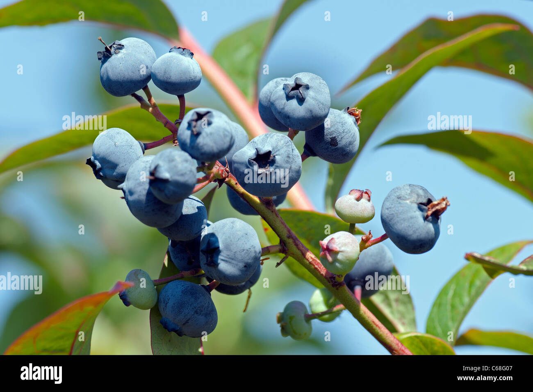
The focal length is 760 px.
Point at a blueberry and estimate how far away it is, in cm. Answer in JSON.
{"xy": [146, 197], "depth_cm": 14.4}
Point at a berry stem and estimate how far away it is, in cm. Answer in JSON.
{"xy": [178, 276], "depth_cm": 16.2}
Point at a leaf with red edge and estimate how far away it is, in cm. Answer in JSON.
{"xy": [65, 327], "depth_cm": 14.8}
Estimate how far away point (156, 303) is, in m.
0.164
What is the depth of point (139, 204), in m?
0.144
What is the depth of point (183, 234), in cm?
15.5
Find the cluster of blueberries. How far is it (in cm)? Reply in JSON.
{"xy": [255, 174], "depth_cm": 14.6}
